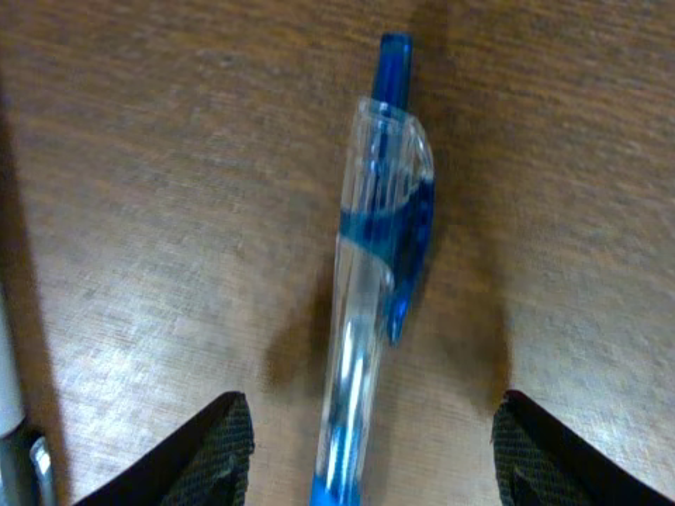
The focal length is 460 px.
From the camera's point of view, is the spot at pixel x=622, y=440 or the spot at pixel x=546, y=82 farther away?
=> spot at pixel x=622, y=440
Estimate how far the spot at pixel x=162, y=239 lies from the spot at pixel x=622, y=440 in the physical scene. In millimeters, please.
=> 107
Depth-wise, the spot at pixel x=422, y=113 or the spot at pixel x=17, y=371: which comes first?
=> spot at pixel x=422, y=113
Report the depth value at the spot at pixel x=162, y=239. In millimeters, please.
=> 97
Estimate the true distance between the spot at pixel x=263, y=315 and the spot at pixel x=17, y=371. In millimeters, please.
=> 64
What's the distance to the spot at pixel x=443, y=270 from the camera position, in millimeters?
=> 88
